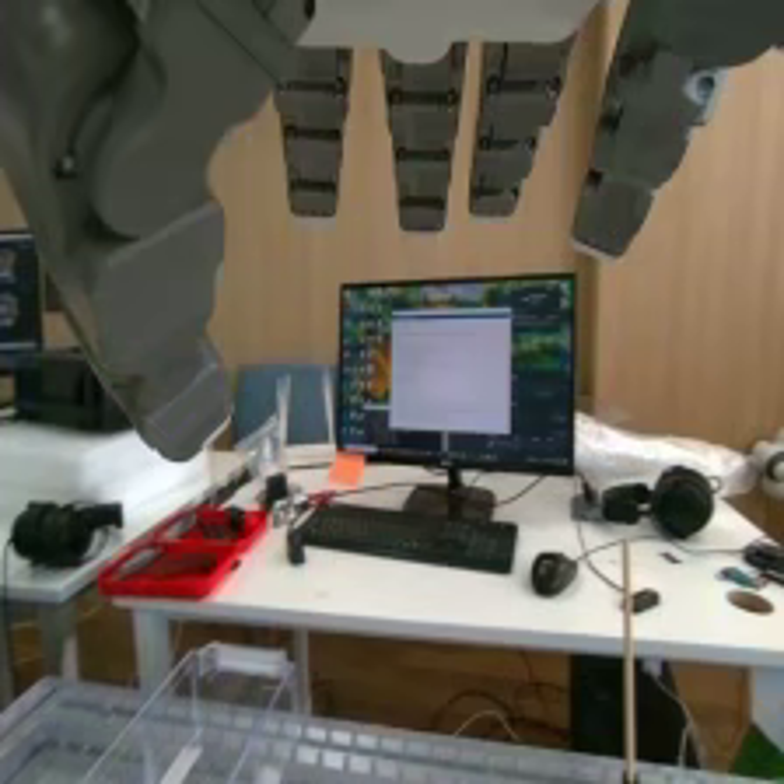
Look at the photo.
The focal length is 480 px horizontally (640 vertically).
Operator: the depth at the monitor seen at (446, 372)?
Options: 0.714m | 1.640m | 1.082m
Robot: 1.082m
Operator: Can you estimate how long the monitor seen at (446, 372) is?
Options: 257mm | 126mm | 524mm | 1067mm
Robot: 524mm
